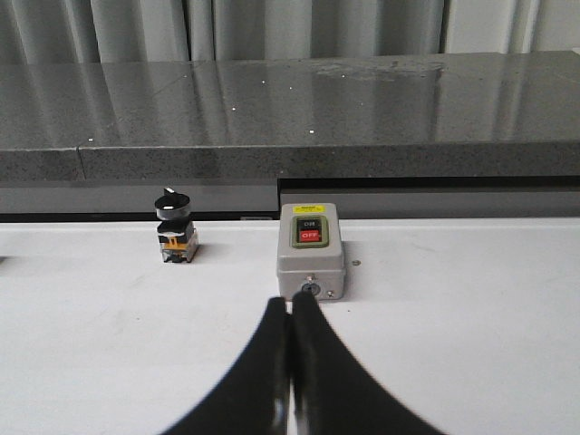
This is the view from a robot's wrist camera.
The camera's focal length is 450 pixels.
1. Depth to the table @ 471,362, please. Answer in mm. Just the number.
331
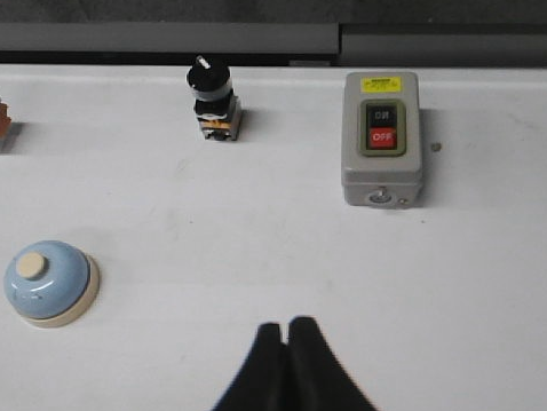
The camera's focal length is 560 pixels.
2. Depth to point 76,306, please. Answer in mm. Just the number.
408
